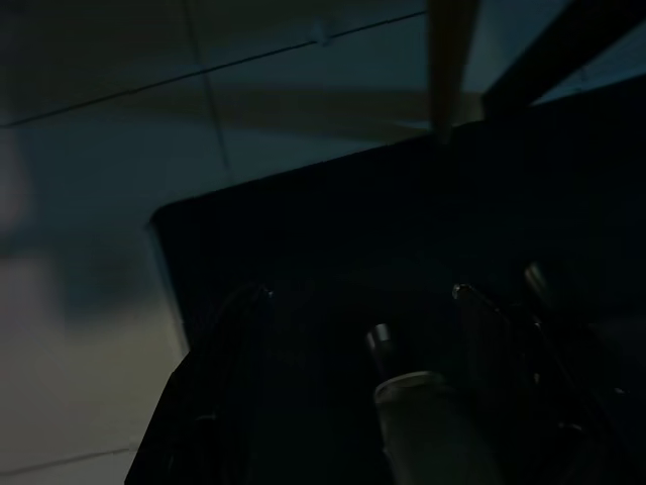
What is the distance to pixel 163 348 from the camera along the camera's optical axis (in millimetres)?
642

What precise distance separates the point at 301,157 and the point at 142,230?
0.281m

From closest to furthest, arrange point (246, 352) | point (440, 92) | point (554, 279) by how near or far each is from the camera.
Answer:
point (246, 352)
point (440, 92)
point (554, 279)

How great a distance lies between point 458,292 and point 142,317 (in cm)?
63.6

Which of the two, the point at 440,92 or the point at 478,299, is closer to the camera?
the point at 478,299

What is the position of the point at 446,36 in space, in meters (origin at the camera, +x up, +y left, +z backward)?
(0.180, -0.104, -0.362)

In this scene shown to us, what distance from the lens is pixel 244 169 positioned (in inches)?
25.59

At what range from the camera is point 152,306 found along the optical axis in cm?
64.5

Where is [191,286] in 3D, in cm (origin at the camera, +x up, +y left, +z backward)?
(-7.4, 21.7, -64.2)

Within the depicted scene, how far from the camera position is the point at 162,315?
0.644m

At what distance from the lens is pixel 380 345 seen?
0.610m

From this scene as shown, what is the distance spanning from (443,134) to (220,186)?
0.349 m

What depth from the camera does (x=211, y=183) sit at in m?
0.652

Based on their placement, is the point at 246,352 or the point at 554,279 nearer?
the point at 246,352

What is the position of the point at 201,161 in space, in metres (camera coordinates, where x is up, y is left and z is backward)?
(0.125, 0.205, -0.655)

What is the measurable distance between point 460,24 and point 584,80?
406 mm

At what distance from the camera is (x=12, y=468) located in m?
0.639

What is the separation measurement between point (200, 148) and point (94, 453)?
0.514 m

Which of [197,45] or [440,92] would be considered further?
[197,45]

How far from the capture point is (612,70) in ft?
2.073

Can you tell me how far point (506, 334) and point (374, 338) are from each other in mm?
549

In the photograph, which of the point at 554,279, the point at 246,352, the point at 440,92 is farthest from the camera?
the point at 554,279

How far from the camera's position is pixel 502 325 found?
0.283 feet
